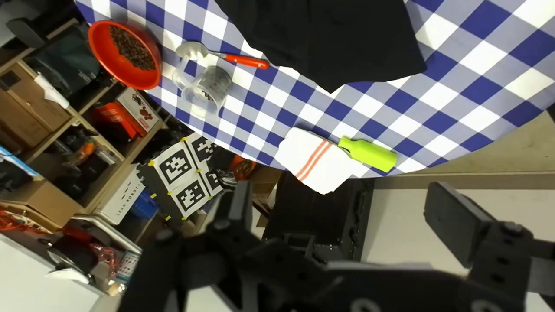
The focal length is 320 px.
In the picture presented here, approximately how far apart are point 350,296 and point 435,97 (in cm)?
54.9

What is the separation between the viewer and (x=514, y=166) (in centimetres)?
153.7

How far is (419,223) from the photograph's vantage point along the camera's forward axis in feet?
5.150

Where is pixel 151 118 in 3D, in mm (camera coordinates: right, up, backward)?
(-809, 249, -2041)

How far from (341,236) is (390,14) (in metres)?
0.983

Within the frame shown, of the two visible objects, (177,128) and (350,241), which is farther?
(177,128)

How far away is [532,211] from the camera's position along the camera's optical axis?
4.596ft

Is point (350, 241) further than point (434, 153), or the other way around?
point (350, 241)

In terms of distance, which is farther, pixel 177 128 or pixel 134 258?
pixel 177 128

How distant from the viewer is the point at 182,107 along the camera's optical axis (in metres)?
0.810

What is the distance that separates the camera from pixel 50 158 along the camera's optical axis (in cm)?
162.3

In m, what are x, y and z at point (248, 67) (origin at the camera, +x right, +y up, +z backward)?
(-0.058, 0.180, -0.638)

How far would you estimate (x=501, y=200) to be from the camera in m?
1.492

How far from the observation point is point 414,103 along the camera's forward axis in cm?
56.8

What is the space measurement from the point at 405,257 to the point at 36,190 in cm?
171.2

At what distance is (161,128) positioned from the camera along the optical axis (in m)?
2.091

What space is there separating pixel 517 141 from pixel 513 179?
0.227 metres

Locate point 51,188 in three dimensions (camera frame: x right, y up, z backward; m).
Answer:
(-1.049, -0.144, -1.479)

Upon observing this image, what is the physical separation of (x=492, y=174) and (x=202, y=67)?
159.5 cm

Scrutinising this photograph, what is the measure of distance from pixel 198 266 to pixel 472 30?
19.72 inches

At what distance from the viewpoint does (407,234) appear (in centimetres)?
155.2

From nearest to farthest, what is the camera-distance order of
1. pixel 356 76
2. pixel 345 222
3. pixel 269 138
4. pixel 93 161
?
pixel 356 76
pixel 269 138
pixel 345 222
pixel 93 161

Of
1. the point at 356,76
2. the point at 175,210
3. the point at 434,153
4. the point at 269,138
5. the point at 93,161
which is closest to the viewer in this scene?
the point at 356,76
